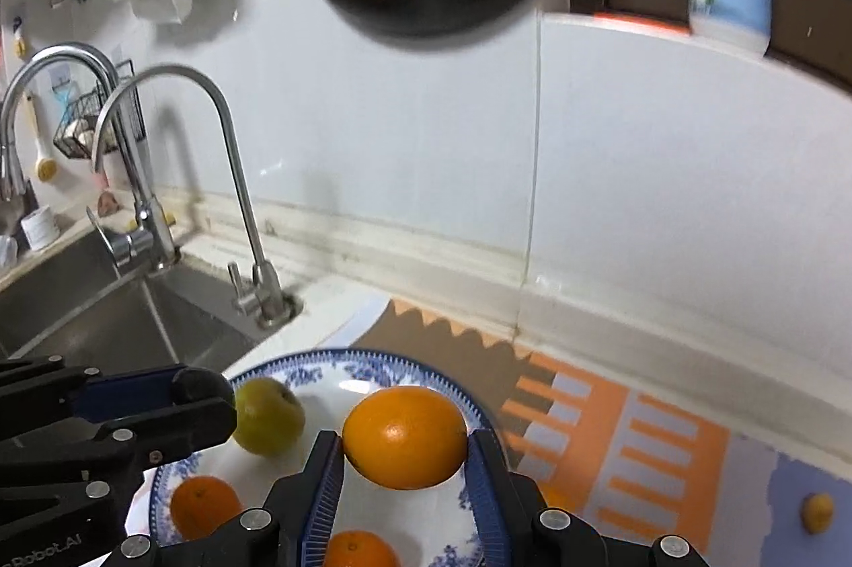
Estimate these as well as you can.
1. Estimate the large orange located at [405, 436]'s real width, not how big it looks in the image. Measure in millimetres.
37mm
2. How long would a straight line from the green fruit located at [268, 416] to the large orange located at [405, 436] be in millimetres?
144mm
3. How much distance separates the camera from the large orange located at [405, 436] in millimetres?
111mm
